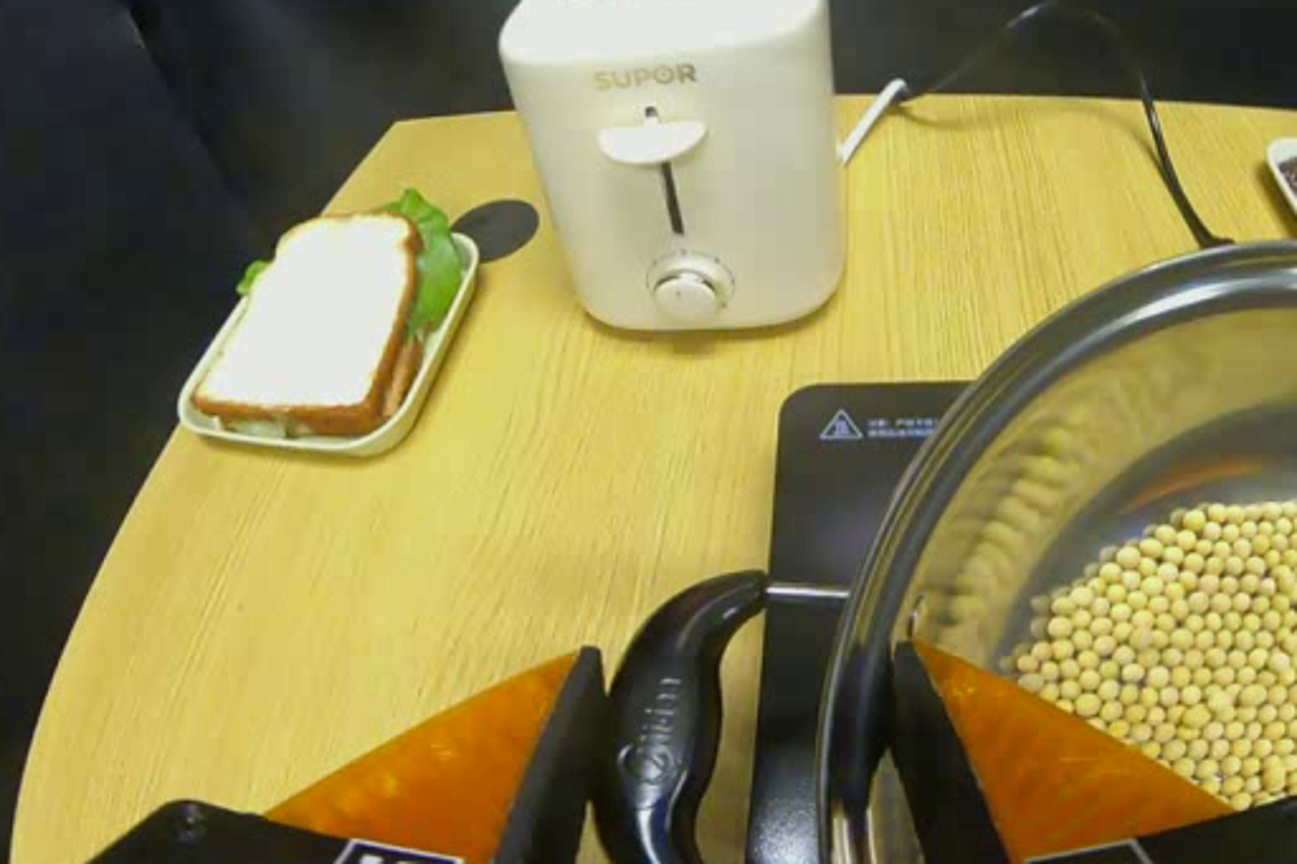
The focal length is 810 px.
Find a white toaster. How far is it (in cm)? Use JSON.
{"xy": [667, 36], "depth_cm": 23.9}
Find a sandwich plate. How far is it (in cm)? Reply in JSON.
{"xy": [376, 442], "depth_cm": 28.9}
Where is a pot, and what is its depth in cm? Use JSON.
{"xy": [1275, 371], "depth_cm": 19.3}
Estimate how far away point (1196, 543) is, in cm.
19.9
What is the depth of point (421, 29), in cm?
50.8
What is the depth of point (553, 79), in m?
0.246
